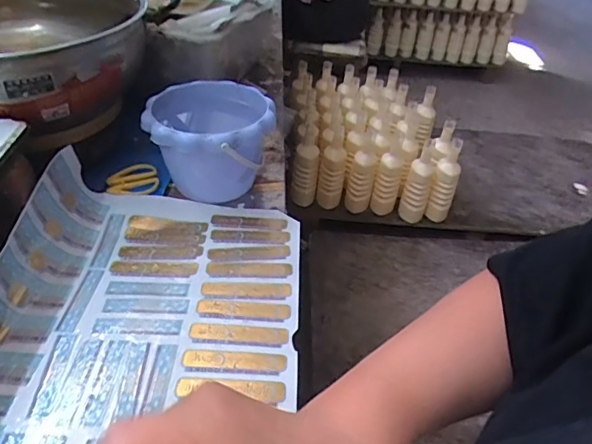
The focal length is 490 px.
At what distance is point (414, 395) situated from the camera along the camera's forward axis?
11.66 inches

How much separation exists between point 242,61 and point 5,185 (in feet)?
1.771

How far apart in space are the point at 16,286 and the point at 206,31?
411 millimetres

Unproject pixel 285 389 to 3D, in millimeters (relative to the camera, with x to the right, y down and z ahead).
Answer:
(-9, 147, 429)

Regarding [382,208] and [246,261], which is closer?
[246,261]

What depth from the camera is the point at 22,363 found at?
1.427ft

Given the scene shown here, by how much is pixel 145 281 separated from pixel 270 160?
0.277 meters

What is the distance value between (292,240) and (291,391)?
0.657 feet

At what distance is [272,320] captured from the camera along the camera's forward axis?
49.0 cm

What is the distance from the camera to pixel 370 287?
1.320 m

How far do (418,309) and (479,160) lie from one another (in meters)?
0.872

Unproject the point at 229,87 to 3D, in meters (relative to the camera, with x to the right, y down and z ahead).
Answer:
(-0.087, -0.176, 0.636)

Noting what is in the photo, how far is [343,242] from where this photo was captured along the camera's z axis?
4.789 ft

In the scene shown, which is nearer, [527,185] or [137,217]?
[137,217]

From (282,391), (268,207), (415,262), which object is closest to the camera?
(282,391)

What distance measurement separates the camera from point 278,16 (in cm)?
120.5

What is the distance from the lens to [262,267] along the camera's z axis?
54.3 cm

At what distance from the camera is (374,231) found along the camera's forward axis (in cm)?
156.1

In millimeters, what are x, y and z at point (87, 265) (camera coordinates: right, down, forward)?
(-229, 47, 536)

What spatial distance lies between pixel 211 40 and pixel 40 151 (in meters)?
0.283

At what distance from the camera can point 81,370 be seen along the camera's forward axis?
432 millimetres

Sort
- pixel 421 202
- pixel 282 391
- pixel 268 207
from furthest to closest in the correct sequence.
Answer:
pixel 421 202 > pixel 268 207 > pixel 282 391

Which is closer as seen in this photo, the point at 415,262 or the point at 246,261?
the point at 246,261
